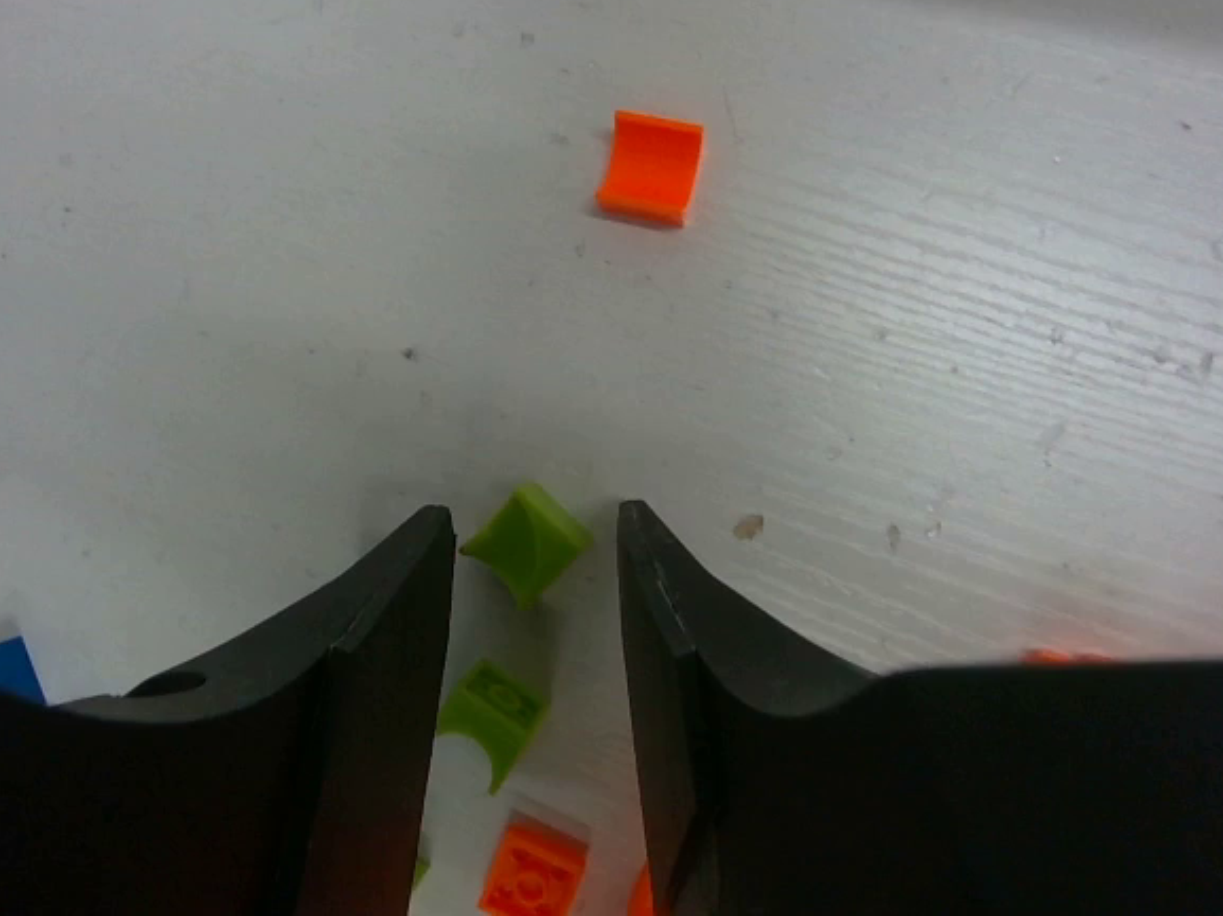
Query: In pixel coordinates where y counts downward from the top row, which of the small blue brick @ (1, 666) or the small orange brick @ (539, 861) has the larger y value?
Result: the small orange brick
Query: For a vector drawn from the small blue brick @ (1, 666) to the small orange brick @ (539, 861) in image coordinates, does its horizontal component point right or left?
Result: right
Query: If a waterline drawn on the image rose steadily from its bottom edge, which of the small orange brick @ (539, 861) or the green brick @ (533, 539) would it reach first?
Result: the small orange brick
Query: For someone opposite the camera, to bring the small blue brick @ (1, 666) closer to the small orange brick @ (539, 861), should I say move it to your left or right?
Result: left
